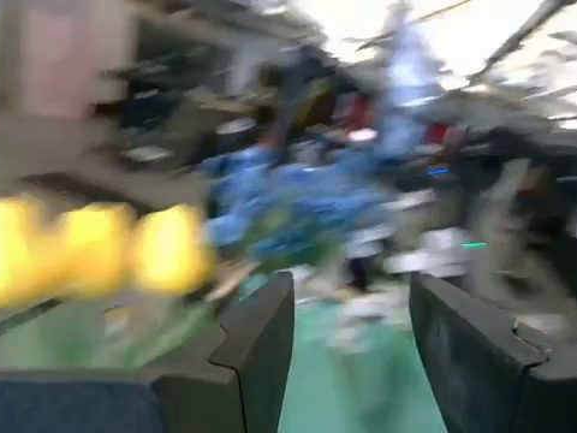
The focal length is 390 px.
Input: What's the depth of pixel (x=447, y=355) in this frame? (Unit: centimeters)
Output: 7.9 centimeters
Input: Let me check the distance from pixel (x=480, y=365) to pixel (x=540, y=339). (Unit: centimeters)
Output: 1.1 centimeters
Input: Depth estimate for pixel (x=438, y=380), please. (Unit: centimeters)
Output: 8.5 centimeters
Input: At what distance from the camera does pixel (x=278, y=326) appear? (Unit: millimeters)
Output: 81 millimeters
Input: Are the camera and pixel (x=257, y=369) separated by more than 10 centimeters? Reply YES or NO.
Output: NO
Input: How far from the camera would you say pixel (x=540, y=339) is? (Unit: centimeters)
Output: 6.3 centimeters
